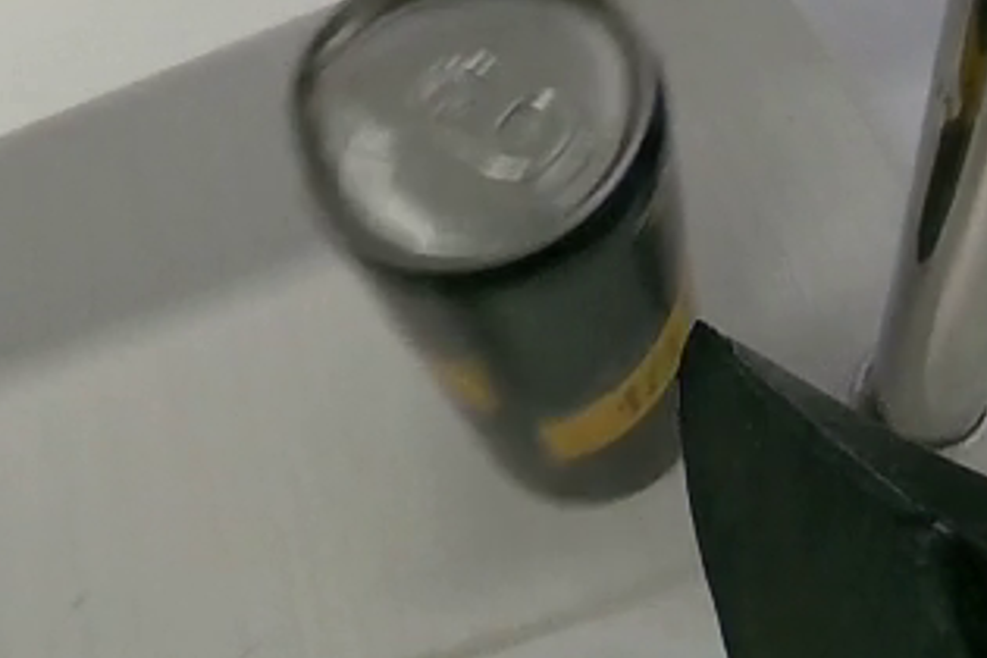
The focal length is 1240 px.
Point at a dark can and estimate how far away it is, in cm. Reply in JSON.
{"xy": [480, 120], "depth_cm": 18.1}
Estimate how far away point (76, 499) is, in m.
0.33
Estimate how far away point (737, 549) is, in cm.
12.5
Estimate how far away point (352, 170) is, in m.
0.18
